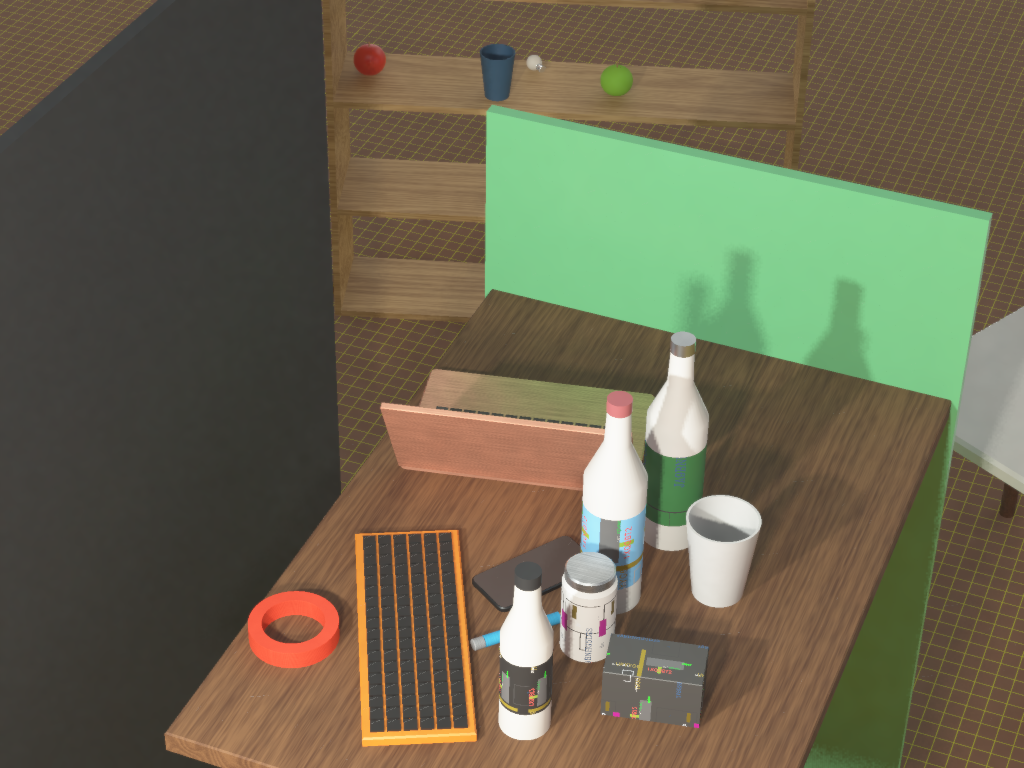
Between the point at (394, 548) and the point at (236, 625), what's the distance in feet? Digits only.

2.2

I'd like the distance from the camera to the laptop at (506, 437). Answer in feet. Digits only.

9.3

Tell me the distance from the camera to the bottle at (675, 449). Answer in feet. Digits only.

9.1

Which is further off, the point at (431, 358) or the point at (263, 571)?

point at (431, 358)

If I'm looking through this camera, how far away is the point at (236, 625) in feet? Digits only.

11.2

